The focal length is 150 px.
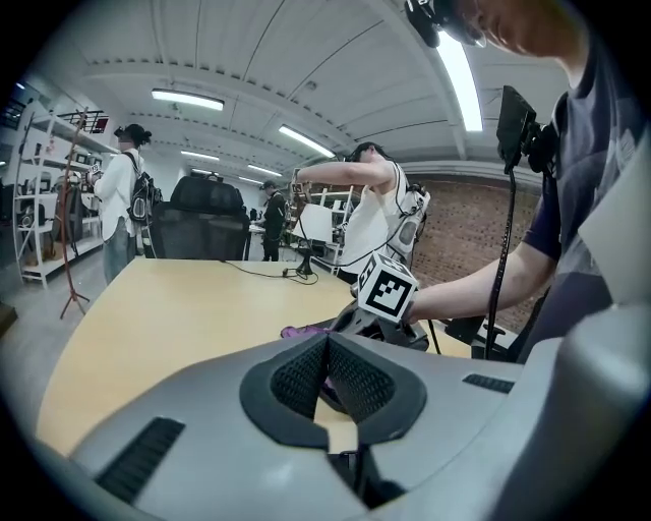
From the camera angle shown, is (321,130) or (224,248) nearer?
(224,248)

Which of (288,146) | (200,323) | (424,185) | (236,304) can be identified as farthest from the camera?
(288,146)

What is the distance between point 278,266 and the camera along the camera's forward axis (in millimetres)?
842

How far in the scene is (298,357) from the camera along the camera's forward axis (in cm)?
7.6

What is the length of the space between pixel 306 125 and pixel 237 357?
3249 millimetres

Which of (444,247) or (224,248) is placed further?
(444,247)

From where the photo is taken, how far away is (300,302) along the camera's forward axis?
512 mm

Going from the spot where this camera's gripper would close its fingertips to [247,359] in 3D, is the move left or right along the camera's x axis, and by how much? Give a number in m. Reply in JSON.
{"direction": "left", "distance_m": 0.050}

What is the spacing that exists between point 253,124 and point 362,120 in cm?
226.4

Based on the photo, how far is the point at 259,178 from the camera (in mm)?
4864

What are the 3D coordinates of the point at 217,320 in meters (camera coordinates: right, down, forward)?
(-0.267, 0.151, 0.318)

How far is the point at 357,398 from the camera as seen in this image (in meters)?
0.07

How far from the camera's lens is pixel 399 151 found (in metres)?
2.58

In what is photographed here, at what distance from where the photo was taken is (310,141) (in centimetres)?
240.1

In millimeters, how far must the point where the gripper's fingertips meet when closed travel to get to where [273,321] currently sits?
329

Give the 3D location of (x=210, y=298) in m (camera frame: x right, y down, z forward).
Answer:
(-0.342, 0.119, 0.386)

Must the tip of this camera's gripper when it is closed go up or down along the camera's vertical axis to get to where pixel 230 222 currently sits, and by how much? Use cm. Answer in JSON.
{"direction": "up", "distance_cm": 25.6}

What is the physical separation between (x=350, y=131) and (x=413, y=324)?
3.35 metres

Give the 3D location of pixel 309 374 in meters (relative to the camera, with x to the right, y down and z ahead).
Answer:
(-0.010, 0.073, 0.083)

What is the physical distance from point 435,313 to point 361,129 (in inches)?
127.44

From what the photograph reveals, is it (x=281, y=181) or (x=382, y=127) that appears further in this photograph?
(x=281, y=181)

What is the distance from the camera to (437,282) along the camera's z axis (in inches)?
91.32

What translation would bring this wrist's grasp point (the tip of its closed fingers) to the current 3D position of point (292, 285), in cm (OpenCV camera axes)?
(-14.9, 6.0, 52.9)

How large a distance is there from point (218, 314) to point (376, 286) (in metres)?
0.39

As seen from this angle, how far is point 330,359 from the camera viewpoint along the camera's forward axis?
0.328 feet

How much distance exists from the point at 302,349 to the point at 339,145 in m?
3.68

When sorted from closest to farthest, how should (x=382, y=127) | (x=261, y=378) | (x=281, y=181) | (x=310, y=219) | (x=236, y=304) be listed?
(x=261, y=378) < (x=236, y=304) < (x=310, y=219) < (x=382, y=127) < (x=281, y=181)
